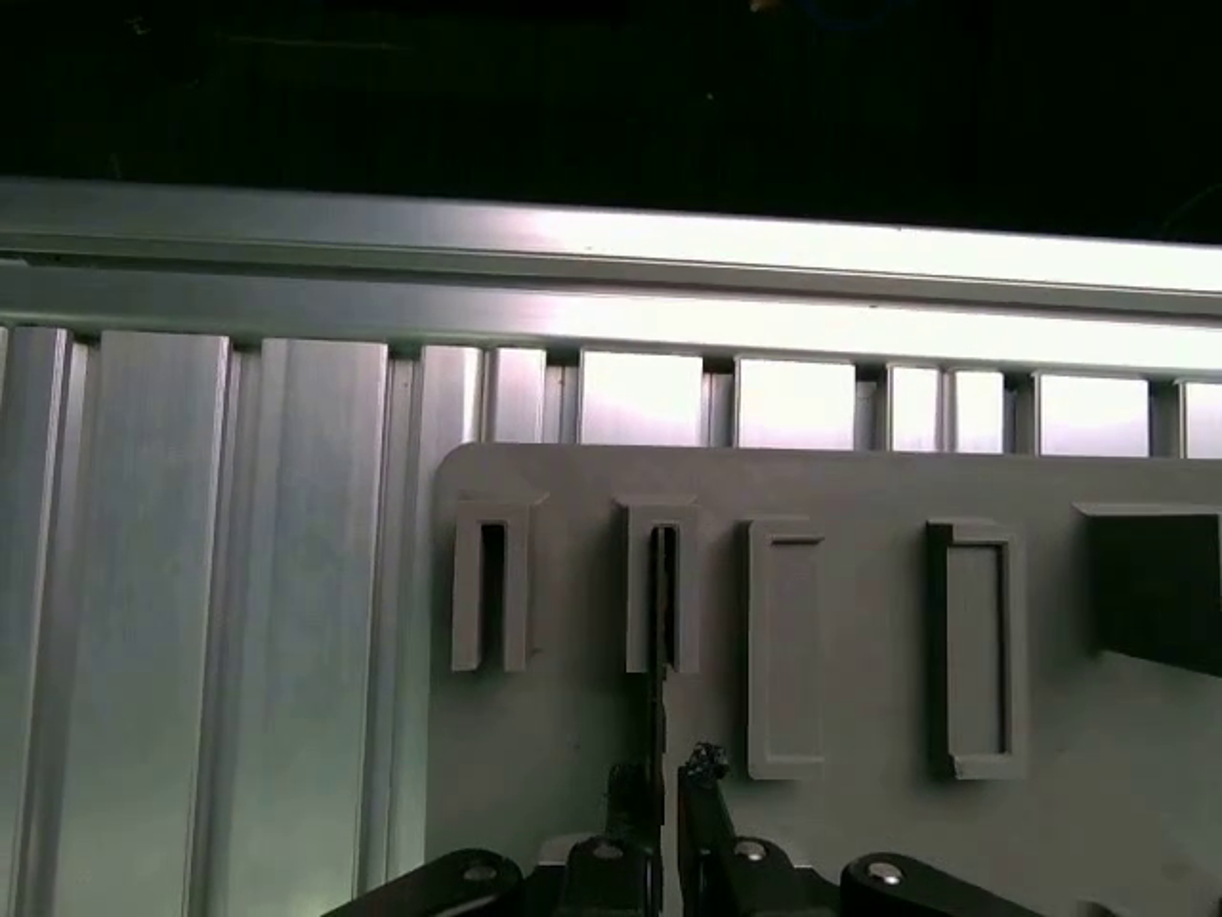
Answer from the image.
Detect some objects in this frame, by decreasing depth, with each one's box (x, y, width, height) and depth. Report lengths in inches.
- gray rectangular holder: [928, 520, 101, 259]; 6.9 in
- gray plastic board: [428, 445, 794, 472]; 6.9 in
- gray rectangular holder: [747, 518, 76, 261]; 6.8 in
- gray rectangular holder: [1079, 504, 143, 172]; 6.5 in
- gray rectangular holder: [617, 495, 82, 179]; 6.4 in
- gray rectangular holder: [451, 501, 80, 171]; 6.4 in

